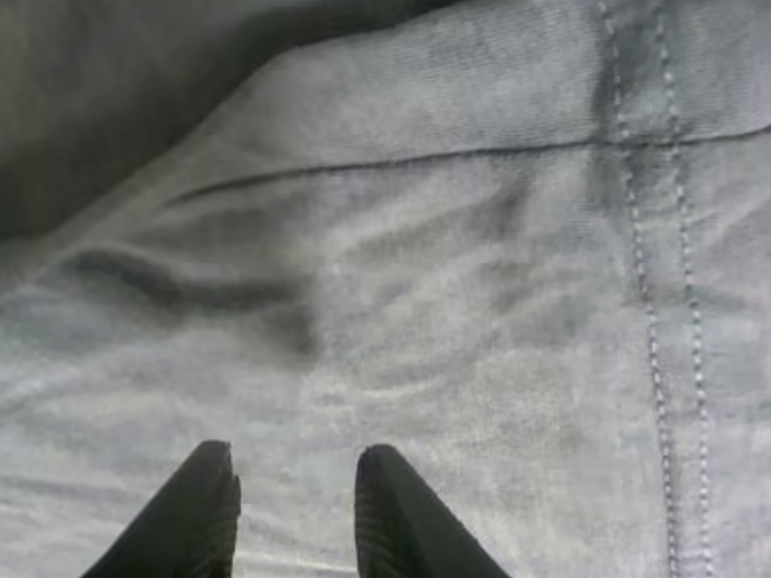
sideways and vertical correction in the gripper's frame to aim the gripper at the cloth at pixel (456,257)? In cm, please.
You'd move 2.6 centimetres to the right and 2.5 centimetres up.
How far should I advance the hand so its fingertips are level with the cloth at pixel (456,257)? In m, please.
About 0.021 metres along the axis.
